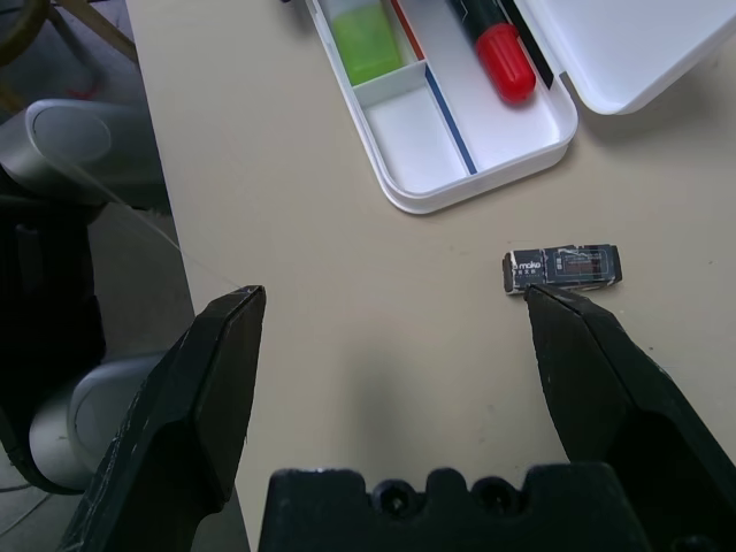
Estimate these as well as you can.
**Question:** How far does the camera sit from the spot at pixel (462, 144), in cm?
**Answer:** Approx. 19.4cm.

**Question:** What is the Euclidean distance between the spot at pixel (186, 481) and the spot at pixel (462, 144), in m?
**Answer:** Approx. 0.166m.

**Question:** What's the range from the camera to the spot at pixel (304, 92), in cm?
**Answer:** Approx. 22.2cm.

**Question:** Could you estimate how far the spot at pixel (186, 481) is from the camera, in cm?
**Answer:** Approx. 7.9cm.

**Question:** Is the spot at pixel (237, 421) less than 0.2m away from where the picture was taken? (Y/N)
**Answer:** Y.

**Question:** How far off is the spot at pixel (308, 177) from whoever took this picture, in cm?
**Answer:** Approx. 21.0cm.

